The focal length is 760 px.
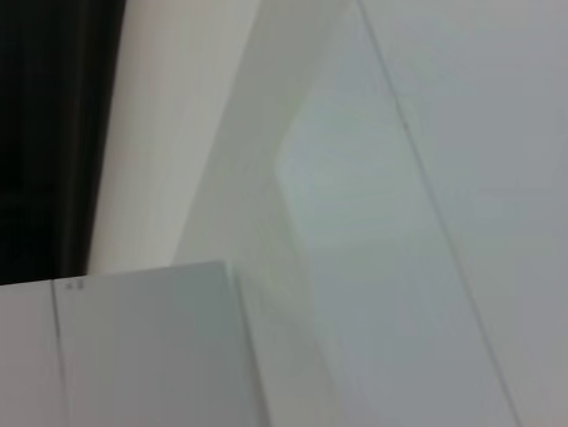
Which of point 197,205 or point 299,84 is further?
point 197,205

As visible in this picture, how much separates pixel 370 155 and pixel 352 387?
32.2 cm

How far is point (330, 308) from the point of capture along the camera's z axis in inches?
42.85

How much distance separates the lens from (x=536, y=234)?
25.87 inches

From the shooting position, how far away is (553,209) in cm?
63.6

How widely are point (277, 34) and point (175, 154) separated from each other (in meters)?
0.811

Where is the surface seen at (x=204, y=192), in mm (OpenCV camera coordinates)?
(-184, -49, 1771)

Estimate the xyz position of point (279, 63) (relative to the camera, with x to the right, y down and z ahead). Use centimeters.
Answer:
(-0.7, -25.0, 127.6)

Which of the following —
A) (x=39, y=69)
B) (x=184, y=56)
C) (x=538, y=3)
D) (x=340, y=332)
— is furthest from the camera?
(x=39, y=69)

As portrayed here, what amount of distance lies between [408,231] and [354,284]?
16.9cm

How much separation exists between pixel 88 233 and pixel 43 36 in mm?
1016

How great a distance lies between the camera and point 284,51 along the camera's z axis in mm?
1250

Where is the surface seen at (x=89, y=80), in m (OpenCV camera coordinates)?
(-0.779, -0.532, 3.131)

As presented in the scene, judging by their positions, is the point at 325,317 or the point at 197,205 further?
the point at 197,205

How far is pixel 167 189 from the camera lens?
2153 millimetres

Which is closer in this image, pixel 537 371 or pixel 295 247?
pixel 537 371

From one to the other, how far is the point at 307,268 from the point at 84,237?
3017 millimetres

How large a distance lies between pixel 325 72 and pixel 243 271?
545mm

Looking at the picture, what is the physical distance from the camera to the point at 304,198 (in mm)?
1176

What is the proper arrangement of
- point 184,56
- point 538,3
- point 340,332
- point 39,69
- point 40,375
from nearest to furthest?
point 538,3, point 340,332, point 40,375, point 184,56, point 39,69

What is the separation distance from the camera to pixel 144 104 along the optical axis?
7.906 feet

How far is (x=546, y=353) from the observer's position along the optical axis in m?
0.651

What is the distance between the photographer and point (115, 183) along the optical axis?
9.807 feet
